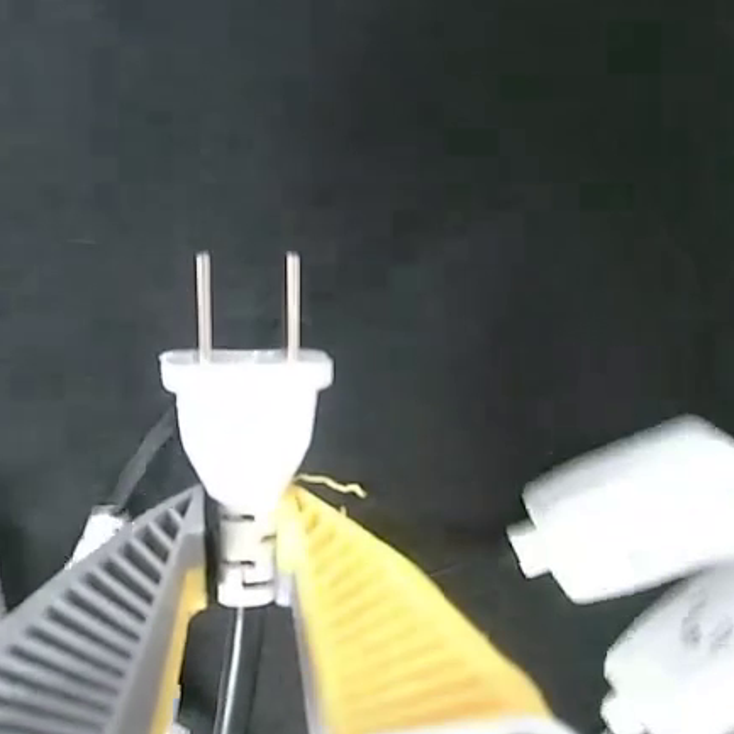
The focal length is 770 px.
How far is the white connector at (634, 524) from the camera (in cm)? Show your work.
Actual size ~ 3.4 cm
Opposite edges: (607, 447), (656, 584)
Size in the image = sqrt((656 - 607)**2 + (584 - 447)**2) = 145 px
Distance from the camera = focal length * actual size / size in the image = 770 * 3.4 / 145 = 18.1 cm
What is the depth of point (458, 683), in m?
0.088
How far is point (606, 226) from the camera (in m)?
0.188
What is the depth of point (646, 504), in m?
0.182
